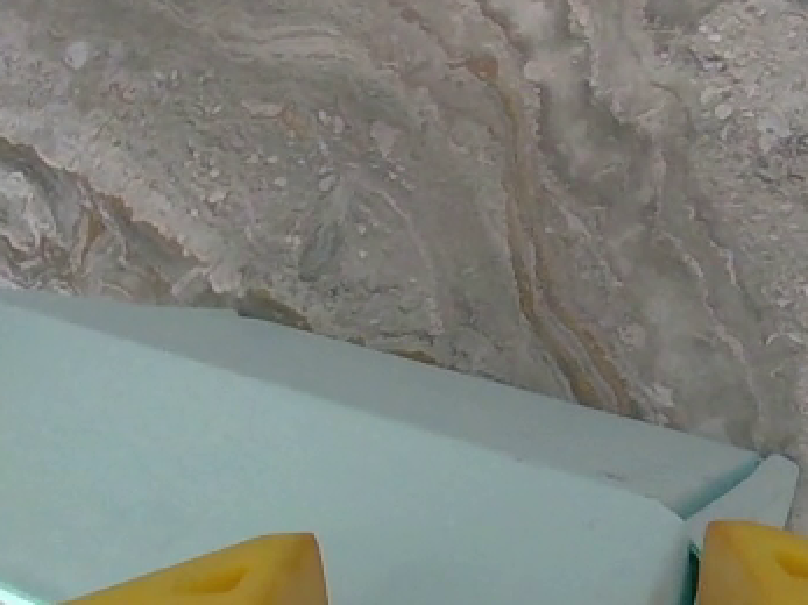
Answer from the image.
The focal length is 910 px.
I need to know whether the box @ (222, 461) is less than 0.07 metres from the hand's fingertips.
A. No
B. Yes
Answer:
B
